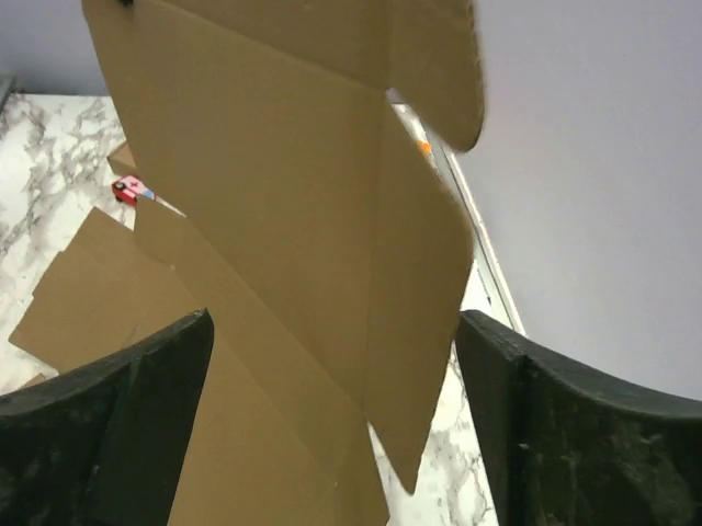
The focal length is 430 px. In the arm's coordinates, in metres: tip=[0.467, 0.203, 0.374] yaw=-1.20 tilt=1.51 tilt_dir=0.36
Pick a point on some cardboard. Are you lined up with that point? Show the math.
Cardboard: at (211, 84)
Going straight down, the gripper lands at: (288, 489)
Gap right in the picture ≈ -0.066 m
Gap up in the picture ≈ 0.142 m
Picture right, in the arm's axes = (cos(yaw), sin(yaw)) = (cos(-1.20), sin(-1.20)) = (0.362, -0.932)
Picture up, in the arm's axes = (-sin(yaw), cos(yaw)) = (0.932, 0.362)
Move = gap right × picture right + gap up × picture up = -0.066 × (0.362, -0.932) + 0.142 × (0.932, 0.362) = (0.108, 0.113) m
New position = tip + move = (0.467, 0.203) + (0.108, 0.113) = (0.575, 0.316) m
Distance to move = √(0.108² + 0.113²) = 0.156 m
Lined up (within 0.02 m)? 0.156 ≥ 0.02, so no
